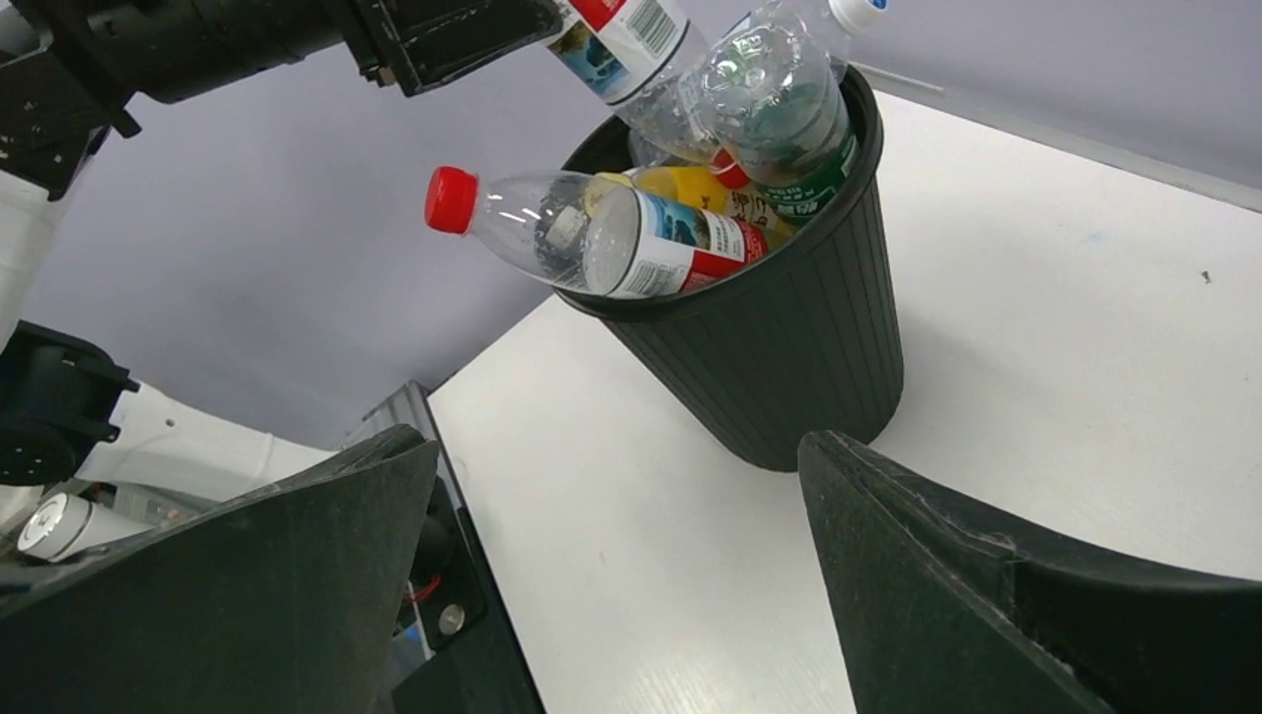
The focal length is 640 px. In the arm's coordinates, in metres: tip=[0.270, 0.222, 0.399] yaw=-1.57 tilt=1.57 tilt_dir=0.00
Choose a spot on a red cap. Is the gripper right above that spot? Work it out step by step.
Red cap: at (453, 185)
Going straight down, the gripper lands: below the picture
Offset right in the picture ≈ -0.098 m
Offset up in the picture ≈ 0.177 m
Picture right, in the arm's axes = (cos(yaw), sin(yaw)) = (cos(-1.57), sin(-1.57)) = (0.001, -1.000)
Picture up, in the arm's axes = (-sin(yaw), cos(yaw)) = (1.000, 0.001)
Move = offset right × picture right + offset up × picture up = -0.098 × (0.001, -1.000) + 0.177 × (1.000, 0.001) = (0.177, 0.098) m
Target = tip + move = (0.270, 0.222) + (0.177, 0.098) = (0.447, 0.320) m
Length of the move = √(0.177² + 0.098²) = 0.202 m
Lined up (within 0.02 m)? 0.202 ≥ 0.02, so no
